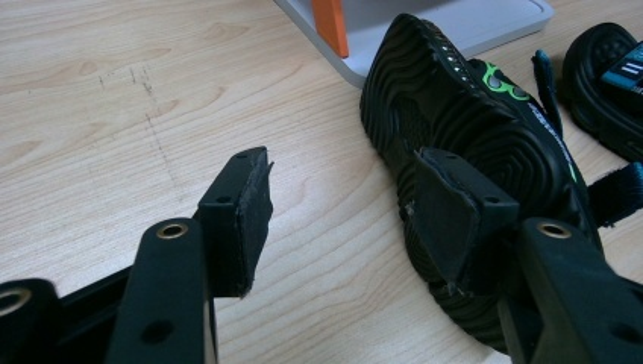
Prompt: Find the distance between the green-trimmed sandal at (463, 144) and the camera. Answer in cm.
Response: approx. 14.2 cm

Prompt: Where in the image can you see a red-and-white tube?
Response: I can't answer that: there isn't a red-and-white tube in the photo.

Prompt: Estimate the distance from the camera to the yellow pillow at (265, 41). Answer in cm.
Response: I can't find the yellow pillow in this picture.

Prompt: i need the depth for pixel (308, 226)
Answer in cm.
Response: approx. 18.5 cm

Prompt: how far is pixel (294, 190) from pixel (279, 238) in real life
Answer in cm.
Response: approx. 3.2 cm

